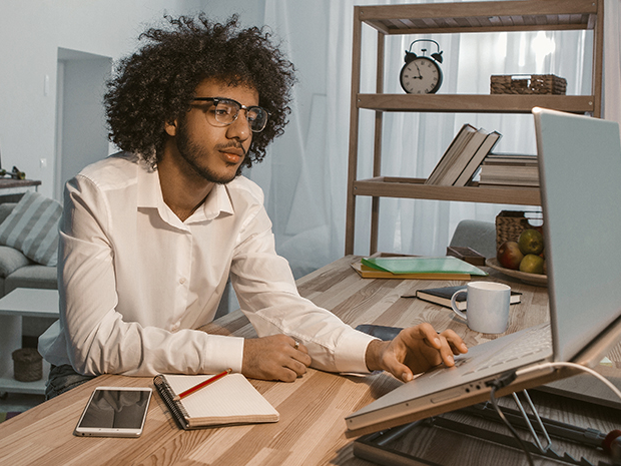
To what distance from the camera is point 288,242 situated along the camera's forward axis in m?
5.88

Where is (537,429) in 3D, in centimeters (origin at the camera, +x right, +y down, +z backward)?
(32, 27, -93)

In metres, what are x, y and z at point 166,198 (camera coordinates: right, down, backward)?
(-0.33, -0.08, -1.51)

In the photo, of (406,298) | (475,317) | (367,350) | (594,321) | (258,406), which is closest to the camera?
(594,321)

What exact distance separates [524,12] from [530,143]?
9.16 feet

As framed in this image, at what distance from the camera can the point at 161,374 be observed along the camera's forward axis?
1.12 metres

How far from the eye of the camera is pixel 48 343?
1615 millimetres

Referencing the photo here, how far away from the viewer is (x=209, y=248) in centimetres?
152

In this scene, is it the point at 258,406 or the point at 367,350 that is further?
the point at 367,350

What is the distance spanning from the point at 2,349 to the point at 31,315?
0.83ft

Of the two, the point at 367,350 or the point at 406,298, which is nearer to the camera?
the point at 367,350

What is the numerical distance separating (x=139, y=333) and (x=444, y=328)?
693mm

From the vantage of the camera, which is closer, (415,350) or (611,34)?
(415,350)

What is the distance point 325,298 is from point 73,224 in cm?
72

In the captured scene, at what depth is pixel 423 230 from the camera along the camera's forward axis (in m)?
5.44

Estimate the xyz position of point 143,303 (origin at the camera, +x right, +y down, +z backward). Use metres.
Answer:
(-0.36, 0.15, -1.45)

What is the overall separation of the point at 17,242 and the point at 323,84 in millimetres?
3118

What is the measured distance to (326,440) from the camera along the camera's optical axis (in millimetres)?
897

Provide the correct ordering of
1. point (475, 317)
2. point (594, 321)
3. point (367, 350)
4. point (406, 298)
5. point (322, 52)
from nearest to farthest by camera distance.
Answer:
point (594, 321)
point (367, 350)
point (475, 317)
point (406, 298)
point (322, 52)

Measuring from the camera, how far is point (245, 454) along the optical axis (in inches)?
33.2

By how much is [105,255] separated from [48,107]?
16.6ft

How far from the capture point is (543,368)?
0.66 m

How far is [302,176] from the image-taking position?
594 centimetres
